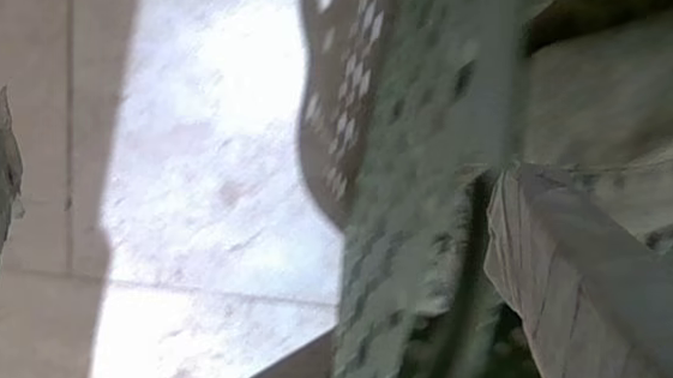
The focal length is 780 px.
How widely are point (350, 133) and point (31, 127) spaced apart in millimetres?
233

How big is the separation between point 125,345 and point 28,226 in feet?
0.421

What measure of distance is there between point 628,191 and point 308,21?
0.746 ft

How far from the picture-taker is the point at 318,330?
0.622 meters

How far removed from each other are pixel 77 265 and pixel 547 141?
359 millimetres

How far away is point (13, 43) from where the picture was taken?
52.6cm

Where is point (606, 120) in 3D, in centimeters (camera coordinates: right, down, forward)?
(13.1, -3.4, 42.2)

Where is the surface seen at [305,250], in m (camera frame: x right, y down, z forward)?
(-0.026, 0.046, 0.596)

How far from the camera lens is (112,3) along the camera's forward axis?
520 millimetres

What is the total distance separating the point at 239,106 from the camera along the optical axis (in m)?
0.551

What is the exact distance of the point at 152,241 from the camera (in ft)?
1.926

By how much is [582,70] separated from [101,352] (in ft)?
1.383

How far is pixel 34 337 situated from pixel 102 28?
0.270m

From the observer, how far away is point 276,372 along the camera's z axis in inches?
25.07

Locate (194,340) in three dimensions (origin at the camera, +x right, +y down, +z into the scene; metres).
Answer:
(-0.116, 0.123, 0.622)

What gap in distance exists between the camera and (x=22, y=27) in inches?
20.52

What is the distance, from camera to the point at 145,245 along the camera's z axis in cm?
58.8

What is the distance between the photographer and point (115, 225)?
1.904 ft
